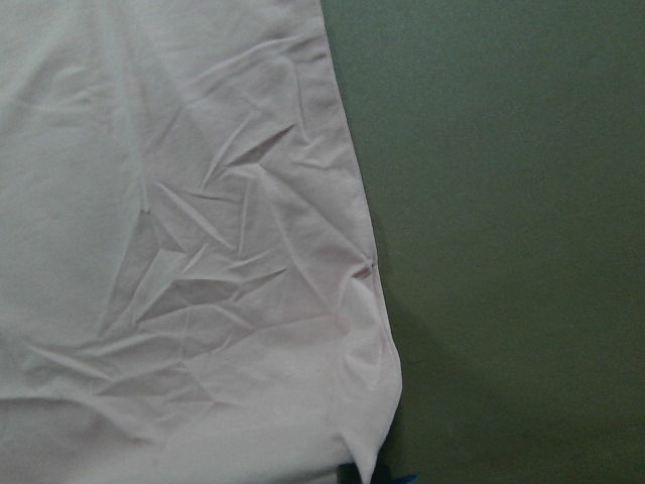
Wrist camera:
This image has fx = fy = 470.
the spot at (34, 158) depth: 257 millimetres
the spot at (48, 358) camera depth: 250 millimetres
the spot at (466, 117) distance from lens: 224 millimetres
